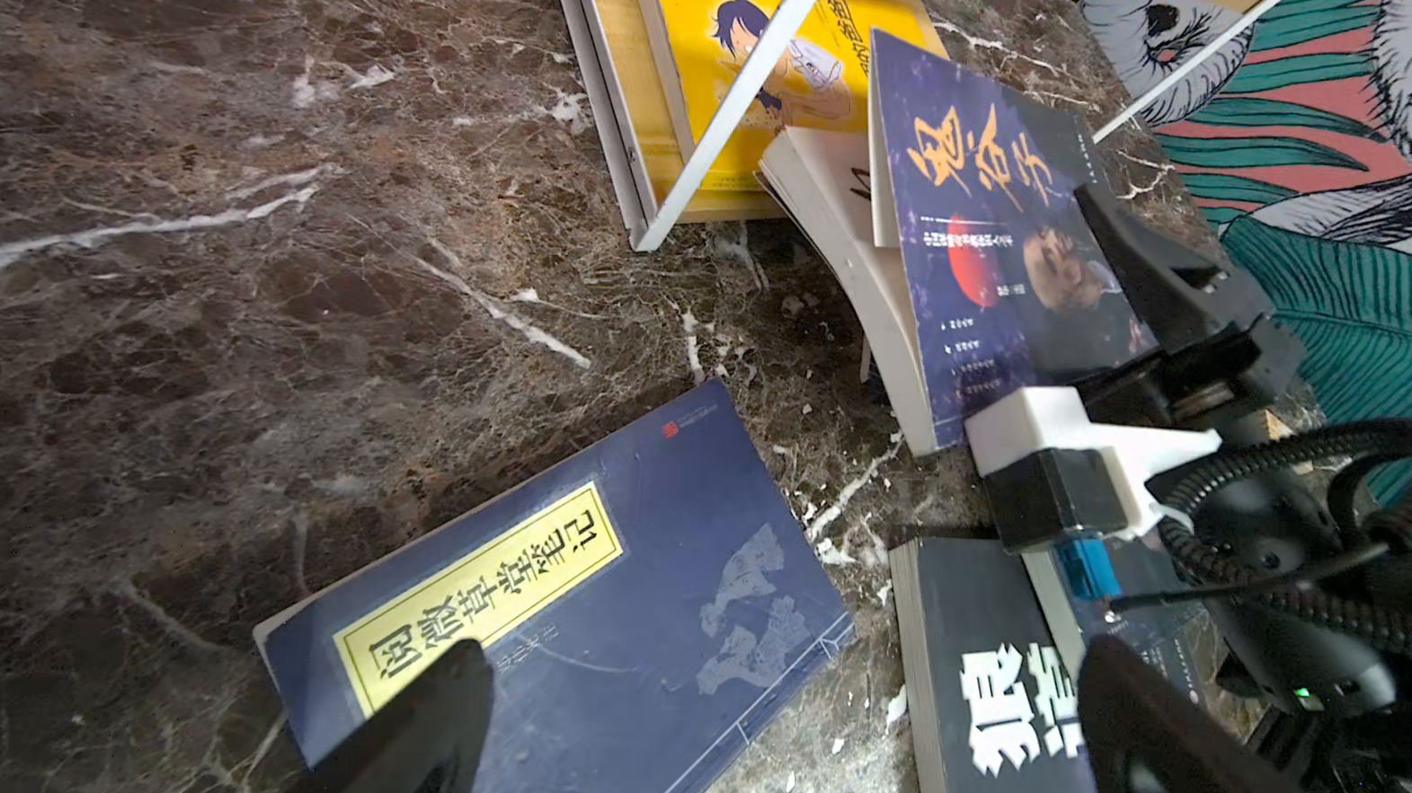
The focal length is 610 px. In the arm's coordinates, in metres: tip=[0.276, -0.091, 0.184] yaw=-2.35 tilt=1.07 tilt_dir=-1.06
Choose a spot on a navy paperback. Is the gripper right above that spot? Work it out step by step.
Navy paperback: at (607, 641)
Spot straight below the gripper: (570, 694)
Gap right in the image ≈ 0.011 m
Gap up in the image ≈ 0.016 m
Image right, in the arm's axes = (cos(yaw), sin(yaw)) = (cos(-2.35), sin(-2.35)) = (-0.703, -0.711)
Image up, in the arm's axes = (-sin(yaw), cos(yaw)) = (0.711, -0.703)
Move = gap right · image right + gap up · image up = 0.011 · (-0.703, -0.711) + 0.016 · (0.711, -0.703) = (0.004, -0.019) m
New position = tip + move = (0.276, -0.091) + (0.004, -0.019) = (0.280, -0.110) m
Length of the move = √(0.004² + (-0.019)²) = 0.019 m
Lined up (within 0.02 m)? 0.019 < 0.02, so yes
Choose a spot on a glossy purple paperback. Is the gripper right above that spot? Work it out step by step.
Glossy purple paperback: at (991, 222)
Spot straight below the gripper: (570, 694)
Gap right in the image ≈ 0.134 m
Gap up in the image ≈ 0.170 m
Image right, in the arm's axes = (cos(yaw), sin(yaw)) = (cos(-2.35), sin(-2.35)) = (-0.703, -0.711)
Image up, in the arm's axes = (-sin(yaw), cos(yaw)) = (0.711, -0.703)
Move = gap right · image right + gap up · image up = 0.134 · (-0.703, -0.711) + 0.170 · (0.711, -0.703) = (0.027, -0.215) m
New position = tip + move = (0.276, -0.091) + (0.027, -0.215) = (0.303, -0.306) m
Length of the move = √(0.027² + (-0.215)²) = 0.217 m
Lined up (within 0.02 m)? 0.217 ≥ 0.02, so no
